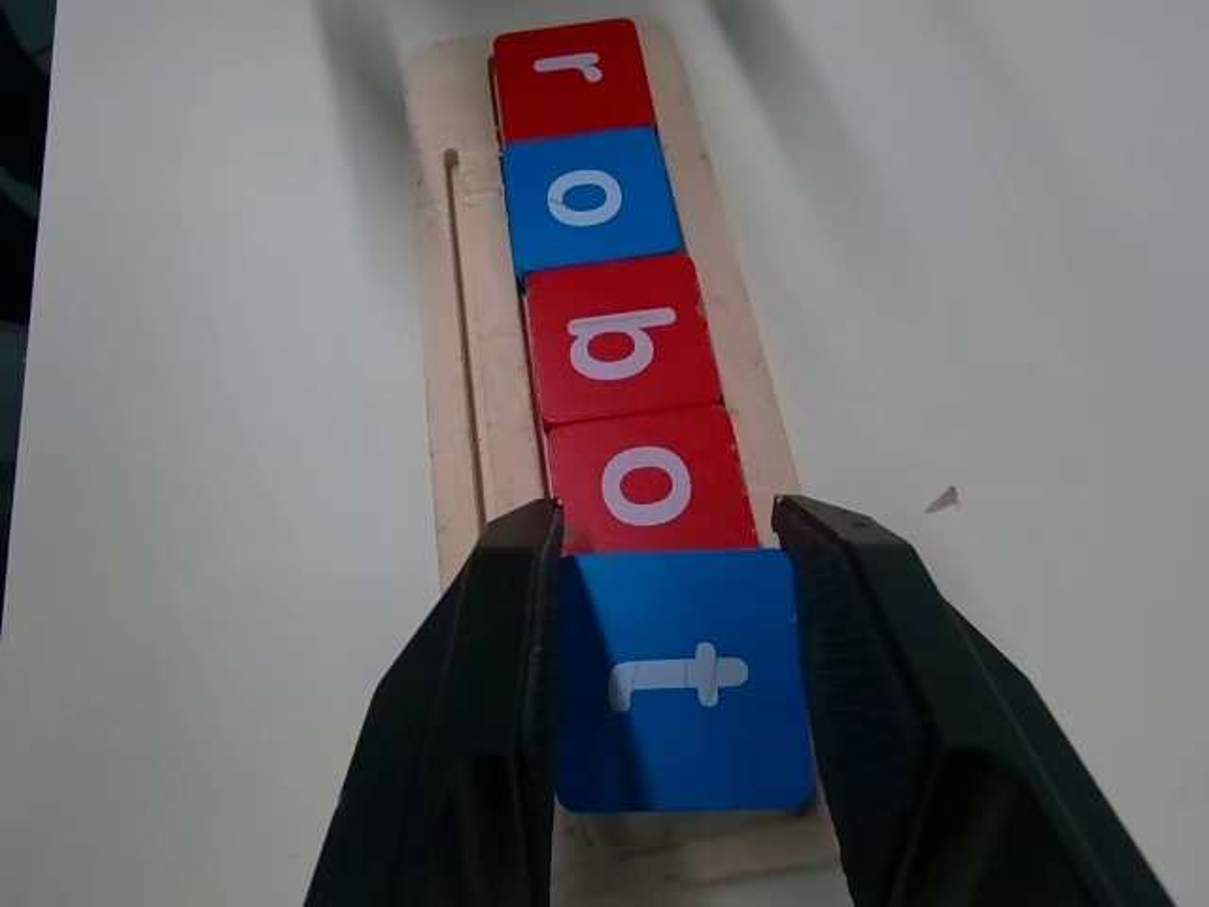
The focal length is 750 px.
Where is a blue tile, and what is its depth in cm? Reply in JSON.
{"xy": [682, 690], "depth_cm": 8.8}
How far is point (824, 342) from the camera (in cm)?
12.8
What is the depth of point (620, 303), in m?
0.121
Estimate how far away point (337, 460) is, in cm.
12.4
